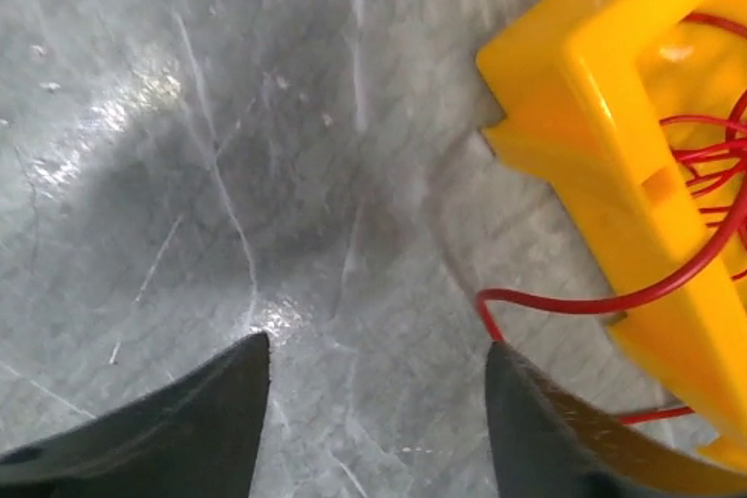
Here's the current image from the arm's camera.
Is the yellow bin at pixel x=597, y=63 on the left or right of the gripper as seen in the photo?
right

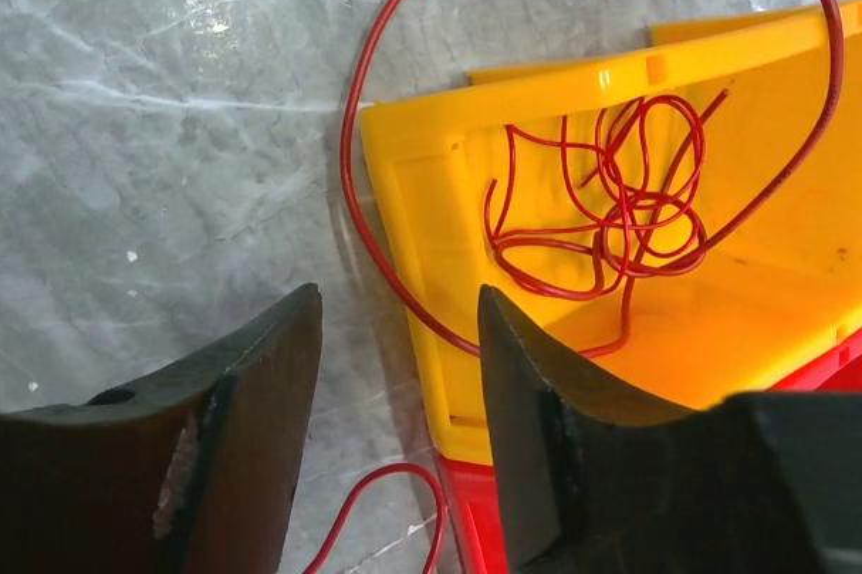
Is the yellow bin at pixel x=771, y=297 on the left or right of the gripper as seen in the photo?
right

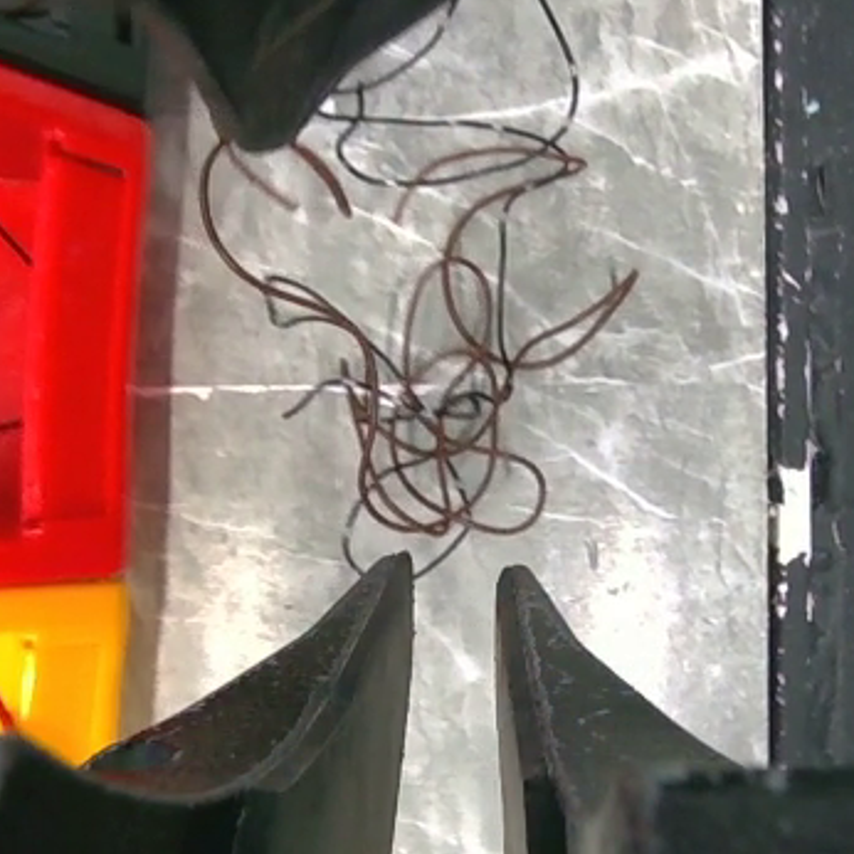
Is the yellow plastic bin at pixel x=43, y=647 on the left or right of the gripper as seen in the photo?
left

